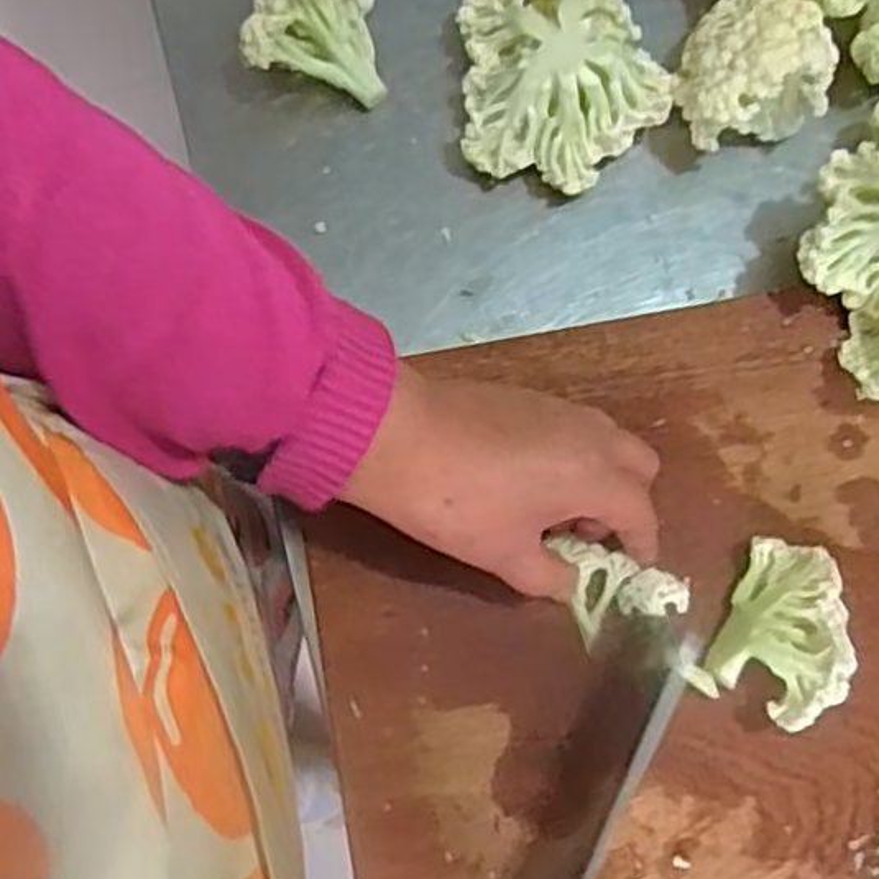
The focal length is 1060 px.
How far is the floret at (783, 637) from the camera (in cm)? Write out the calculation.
Endpoints: (833, 558), (769, 717)
True size: about 7.7 cm
Size in the image = sqrt((833 - 769)^2 + (717 - 558)^2) = 171 px
Depth = focal length * true size / size in the image = 1060 * 7.7 / 171 = 47.7 cm
